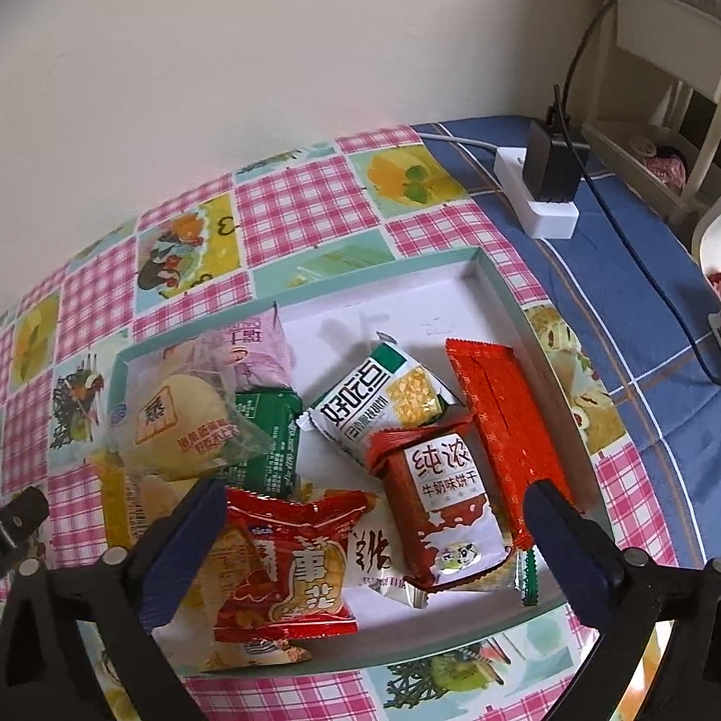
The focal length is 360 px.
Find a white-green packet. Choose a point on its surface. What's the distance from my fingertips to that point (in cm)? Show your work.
Where the fingertips would meet: pixel (374, 472), depth ≈ 12.9 cm
White-green packet: pixel (384, 402), depth ≈ 19.1 cm
Ahead = object depth - fingertip depth = 19.1 - 12.9 = 6.2 cm
Right of the fingertips ≈ 0.5 cm
Down from the fingertips ≈ -2.1 cm
Distance = √(ahead² + right² + down²) = √(6.2² + 0.5² + (-2.1)²) = 6.6 cm
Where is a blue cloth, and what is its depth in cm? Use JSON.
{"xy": [628, 291], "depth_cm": 24.3}
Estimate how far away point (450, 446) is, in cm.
16.0
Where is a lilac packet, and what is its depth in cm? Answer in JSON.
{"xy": [250, 349], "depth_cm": 20.6}
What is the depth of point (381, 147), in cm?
34.2
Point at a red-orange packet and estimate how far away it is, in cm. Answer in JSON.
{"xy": [285, 576], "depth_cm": 12.1}
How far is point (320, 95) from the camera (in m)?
0.306
